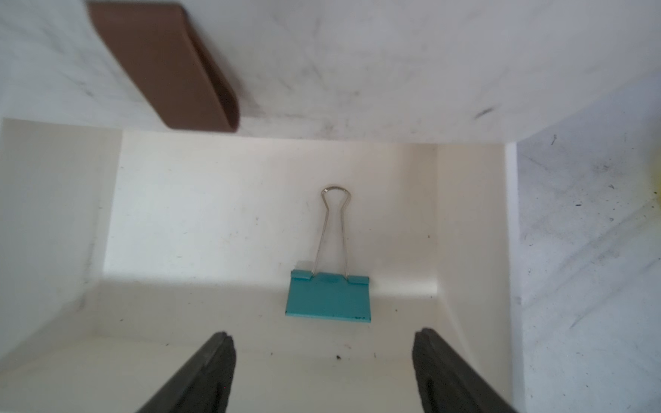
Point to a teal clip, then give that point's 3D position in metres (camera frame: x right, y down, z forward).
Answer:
(328, 298), at (-0.002, 0.053, 0.157)

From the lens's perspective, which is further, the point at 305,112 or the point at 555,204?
the point at 555,204

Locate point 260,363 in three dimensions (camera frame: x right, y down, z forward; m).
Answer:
(-0.044, 0.090, 0.155)

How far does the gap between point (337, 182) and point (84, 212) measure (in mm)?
162

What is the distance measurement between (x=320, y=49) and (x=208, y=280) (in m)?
0.16

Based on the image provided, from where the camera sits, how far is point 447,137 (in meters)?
0.10

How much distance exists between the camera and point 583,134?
0.908ft

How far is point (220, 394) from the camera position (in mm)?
85

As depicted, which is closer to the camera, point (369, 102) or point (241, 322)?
point (369, 102)

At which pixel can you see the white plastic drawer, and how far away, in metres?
[64, 214], 0.139 metres

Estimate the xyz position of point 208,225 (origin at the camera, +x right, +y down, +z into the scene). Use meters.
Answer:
(-0.086, 0.012, 0.172)

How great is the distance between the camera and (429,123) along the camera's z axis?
0.09 meters

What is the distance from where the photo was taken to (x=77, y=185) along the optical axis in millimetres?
145

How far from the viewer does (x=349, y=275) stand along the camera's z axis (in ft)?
0.56

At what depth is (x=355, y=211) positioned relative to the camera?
174 mm

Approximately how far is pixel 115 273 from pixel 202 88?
16.9 cm

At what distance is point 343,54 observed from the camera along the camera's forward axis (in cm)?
6.1

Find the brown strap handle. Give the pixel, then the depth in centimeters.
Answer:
(165, 67), 5.9 centimeters

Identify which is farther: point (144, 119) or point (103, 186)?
point (103, 186)

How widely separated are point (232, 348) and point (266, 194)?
9.8 centimetres
